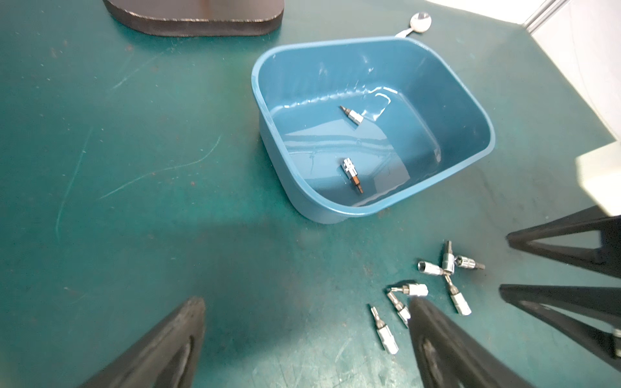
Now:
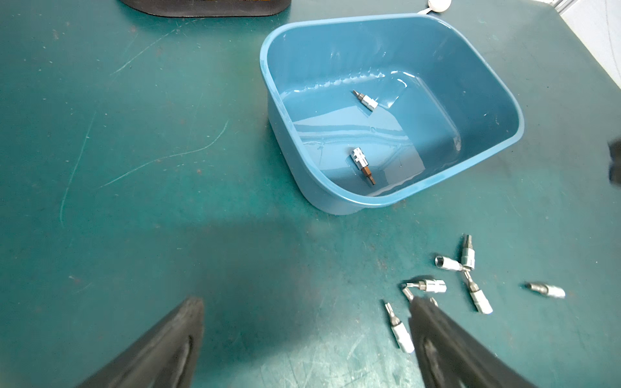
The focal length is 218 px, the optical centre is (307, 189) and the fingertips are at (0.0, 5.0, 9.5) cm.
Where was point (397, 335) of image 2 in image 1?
[382, 338]
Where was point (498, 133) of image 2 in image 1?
[473, 145]
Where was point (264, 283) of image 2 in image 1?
[255, 290]
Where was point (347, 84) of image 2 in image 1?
[335, 100]
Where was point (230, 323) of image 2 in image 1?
[222, 329]
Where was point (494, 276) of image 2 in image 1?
[472, 280]
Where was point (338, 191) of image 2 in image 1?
[325, 202]
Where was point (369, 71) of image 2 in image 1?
[355, 88]
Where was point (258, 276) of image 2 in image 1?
[249, 284]
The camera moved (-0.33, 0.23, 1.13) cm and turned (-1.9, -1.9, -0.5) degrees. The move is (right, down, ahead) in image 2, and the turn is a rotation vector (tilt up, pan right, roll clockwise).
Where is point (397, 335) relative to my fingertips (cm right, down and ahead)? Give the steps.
Same point in image 1: (382, 338)
Lens distortion: small
With the camera's turn undone = (382, 338) rotated by (1.9, 1.9, 0.5) degrees = (387, 330)
Disparity in x = 387 - 397 = -10 px
Pixels from centre = 387 - 307 = 80 px
Depth = (focal length * move right - pixels from centre * move ahead) / disparity = (218 * (-0.33) - 80 * 1.13) / (-10) = (-71.94 - 90.4) / (-10) = -162.34 / (-10) = 16.2 cm
Right of the camera: about 6.7 cm
Down from the camera: about 10.3 cm
Offset = (right, down, depth) - fingertips = (6.7, 10.3, 16.2) - (0.0, 5.0, 9.5) = (6.7, 5.3, 6.7) cm
Between the fingers? no
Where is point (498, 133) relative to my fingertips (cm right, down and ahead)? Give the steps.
Same point in image 1: (473, 145)
Lens distortion: small
With the camera's turn undone = (473, 145) rotated by (1.9, 1.9, 0.5) degrees = (486, 138)
Disparity in x = 486 - 498 = -12 px
Pixels from centre = 486 - 307 = 179 px
Depth = (focal length * move right - pixels from centre * move ahead) / disparity = (218 * (-0.33) - 179 * 1.13) / (-12) = (-71.94 - 202.27) / (-12) = -274.21 / (-12) = 22.9 cm
Right of the camera: about 20.2 cm
Down from the camera: about -5.5 cm
Offset = (right, down, depth) - fingertips = (20.2, -5.5, 22.9) - (0.0, 5.0, 9.5) = (20.2, -10.5, 13.4) cm
Between the fingers? no
